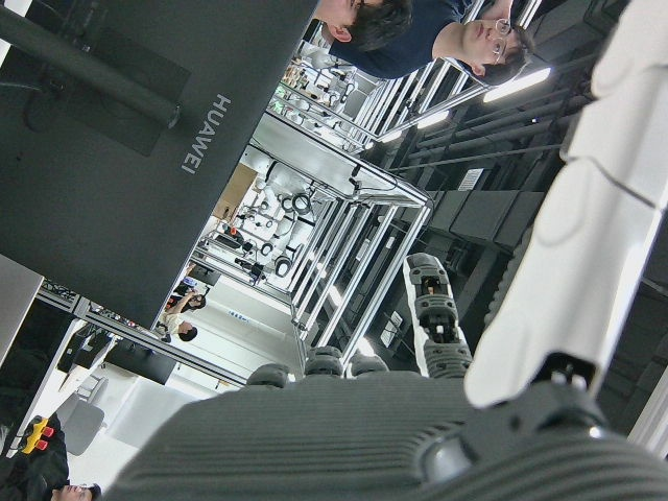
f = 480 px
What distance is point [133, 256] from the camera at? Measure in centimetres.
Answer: 63.8
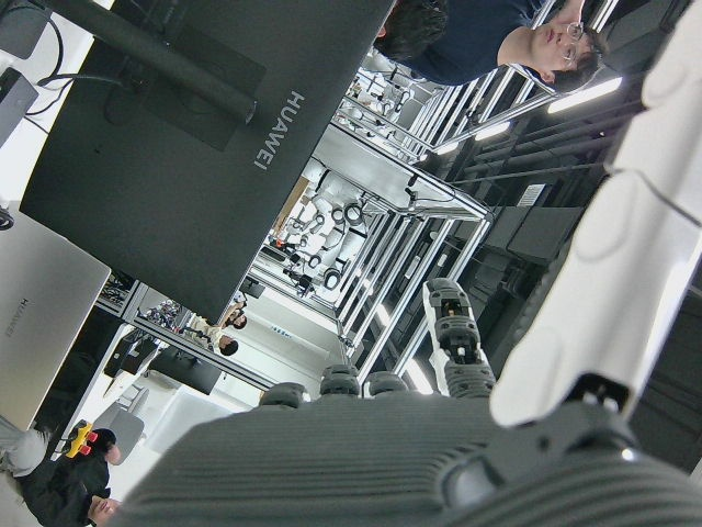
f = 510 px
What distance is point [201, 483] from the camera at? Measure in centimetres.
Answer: 9.2
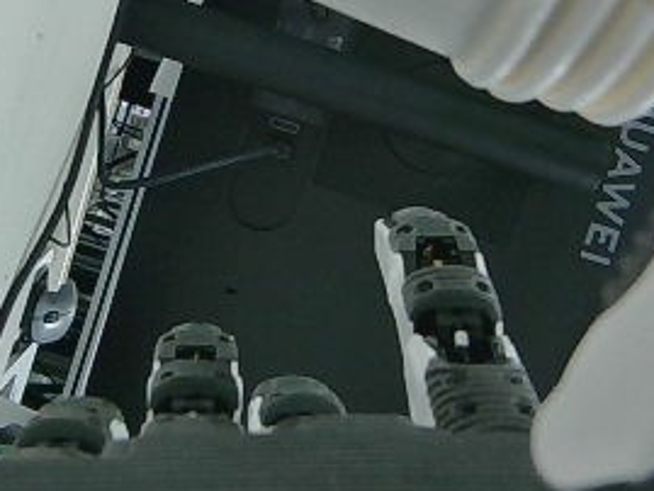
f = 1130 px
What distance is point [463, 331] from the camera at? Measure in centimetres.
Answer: 23.3
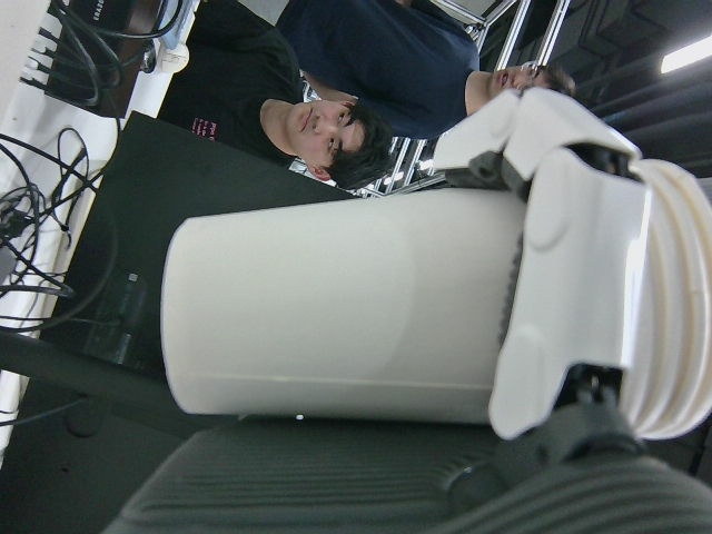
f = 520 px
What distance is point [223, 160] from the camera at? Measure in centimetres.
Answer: 59.0
